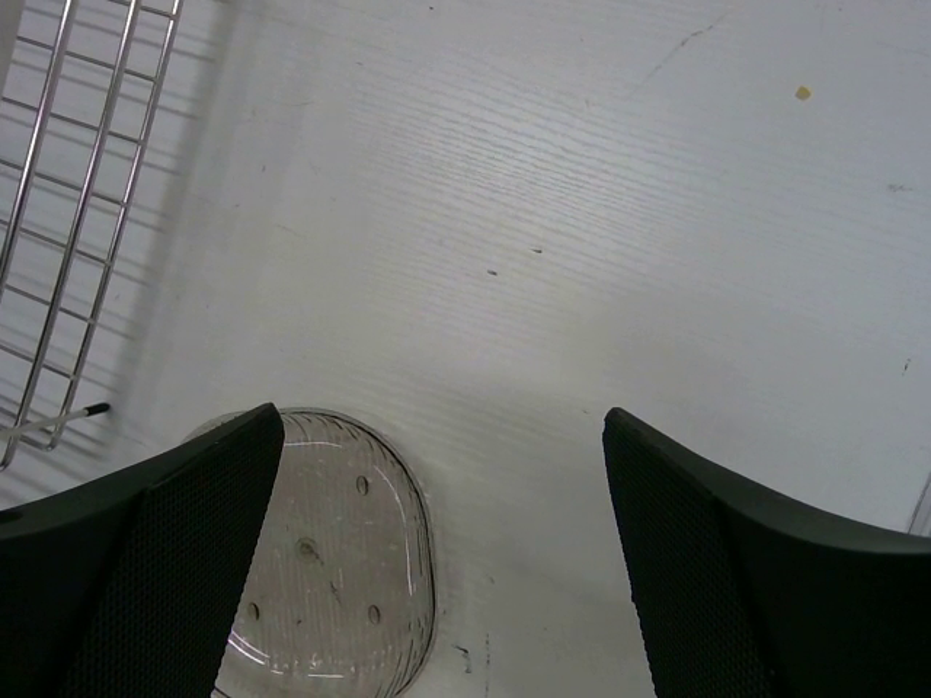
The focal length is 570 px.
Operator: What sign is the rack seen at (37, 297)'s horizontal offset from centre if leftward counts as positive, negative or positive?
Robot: positive
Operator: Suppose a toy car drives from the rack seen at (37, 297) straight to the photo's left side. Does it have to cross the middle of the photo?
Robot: no
